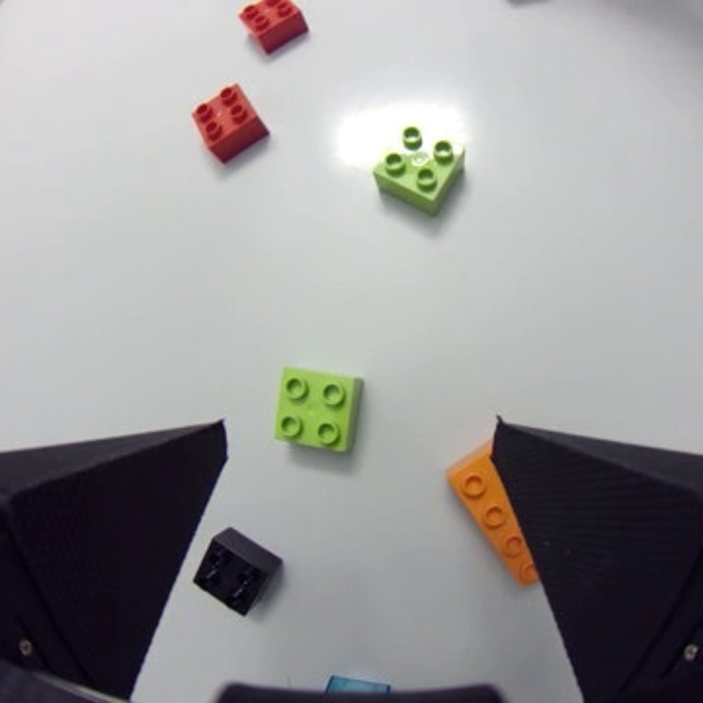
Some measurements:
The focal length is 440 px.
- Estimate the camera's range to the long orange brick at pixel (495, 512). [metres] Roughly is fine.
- 0.16 metres
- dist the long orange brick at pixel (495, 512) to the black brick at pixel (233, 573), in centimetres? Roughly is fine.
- 12 centimetres
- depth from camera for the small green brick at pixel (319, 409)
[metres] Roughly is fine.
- 0.18 metres
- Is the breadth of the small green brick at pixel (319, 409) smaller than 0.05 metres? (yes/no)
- yes
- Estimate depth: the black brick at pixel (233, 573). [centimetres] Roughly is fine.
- 18 centimetres
